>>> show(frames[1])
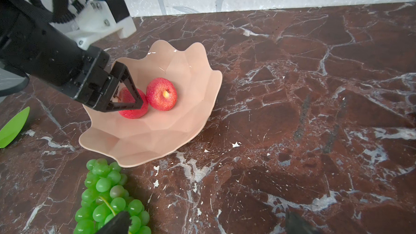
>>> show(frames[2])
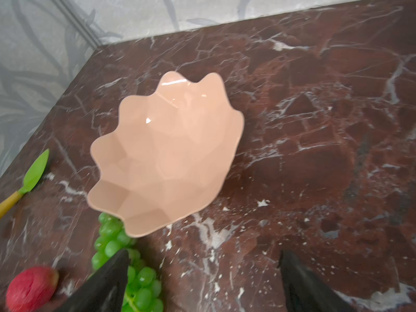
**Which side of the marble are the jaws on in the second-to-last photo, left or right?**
left

